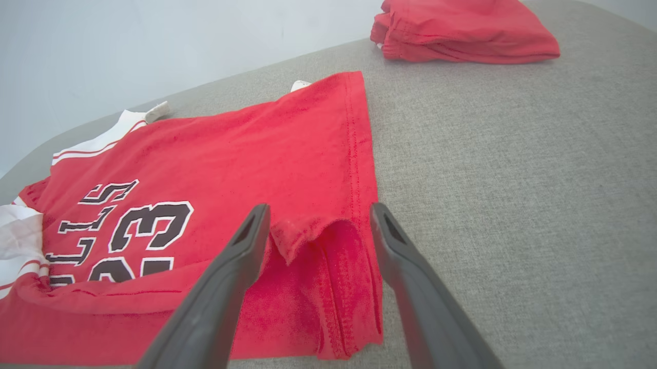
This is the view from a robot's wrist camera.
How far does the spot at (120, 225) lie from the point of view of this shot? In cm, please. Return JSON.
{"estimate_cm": 21.1}
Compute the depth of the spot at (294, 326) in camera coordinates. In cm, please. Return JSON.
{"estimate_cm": 12.7}
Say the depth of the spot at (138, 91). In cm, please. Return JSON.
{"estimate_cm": 60.1}
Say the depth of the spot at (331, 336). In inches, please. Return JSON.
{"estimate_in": 4.5}
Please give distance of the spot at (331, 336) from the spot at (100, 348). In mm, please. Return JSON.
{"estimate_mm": 158}
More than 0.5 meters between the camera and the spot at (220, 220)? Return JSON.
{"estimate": false}
